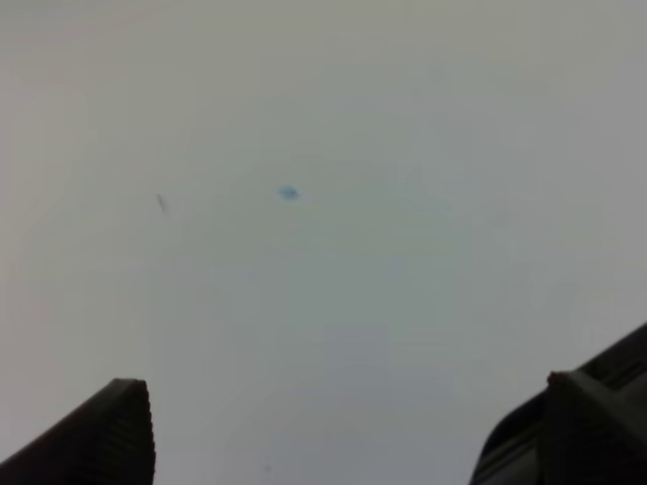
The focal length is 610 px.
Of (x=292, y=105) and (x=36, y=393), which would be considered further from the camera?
(x=292, y=105)

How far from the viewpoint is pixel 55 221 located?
13.42 inches

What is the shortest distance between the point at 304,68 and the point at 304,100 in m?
0.020

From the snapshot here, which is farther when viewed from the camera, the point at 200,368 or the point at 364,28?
the point at 364,28

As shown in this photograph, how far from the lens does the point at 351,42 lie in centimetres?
36.9

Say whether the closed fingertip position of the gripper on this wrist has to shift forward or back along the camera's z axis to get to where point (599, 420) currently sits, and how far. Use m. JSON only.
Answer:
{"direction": "back", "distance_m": 0.025}

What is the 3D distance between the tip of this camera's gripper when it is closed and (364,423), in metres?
0.210

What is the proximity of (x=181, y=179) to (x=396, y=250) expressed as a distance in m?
0.128

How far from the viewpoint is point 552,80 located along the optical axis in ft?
1.205

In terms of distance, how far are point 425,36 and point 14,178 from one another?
25.0cm

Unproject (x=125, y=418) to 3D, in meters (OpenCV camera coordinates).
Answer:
(-0.036, 0.030, 0.108)

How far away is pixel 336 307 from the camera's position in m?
0.337

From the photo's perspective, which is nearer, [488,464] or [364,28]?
[488,464]

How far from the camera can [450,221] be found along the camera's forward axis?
349 millimetres

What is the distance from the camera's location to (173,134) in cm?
35.4

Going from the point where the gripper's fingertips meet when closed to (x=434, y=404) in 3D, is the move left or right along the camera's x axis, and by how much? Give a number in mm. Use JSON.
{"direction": "right", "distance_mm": 52}

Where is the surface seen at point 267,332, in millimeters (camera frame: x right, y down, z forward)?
(-33, 47, 333)

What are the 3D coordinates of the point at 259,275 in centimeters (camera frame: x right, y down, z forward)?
(-3.9, 1.6, 33.9)

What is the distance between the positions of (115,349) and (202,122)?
0.135m

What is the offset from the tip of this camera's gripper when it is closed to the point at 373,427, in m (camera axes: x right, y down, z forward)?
(0.020, 0.065, 0.199)

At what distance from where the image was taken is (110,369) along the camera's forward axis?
0.326 meters

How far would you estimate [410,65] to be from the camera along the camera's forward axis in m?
0.368

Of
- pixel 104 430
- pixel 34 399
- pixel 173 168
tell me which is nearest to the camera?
pixel 104 430

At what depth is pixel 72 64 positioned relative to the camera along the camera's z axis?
360mm

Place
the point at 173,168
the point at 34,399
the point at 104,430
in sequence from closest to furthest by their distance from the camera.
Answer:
1. the point at 104,430
2. the point at 34,399
3. the point at 173,168

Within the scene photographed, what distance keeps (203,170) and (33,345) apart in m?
0.130

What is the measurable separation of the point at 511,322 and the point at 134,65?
0.260m
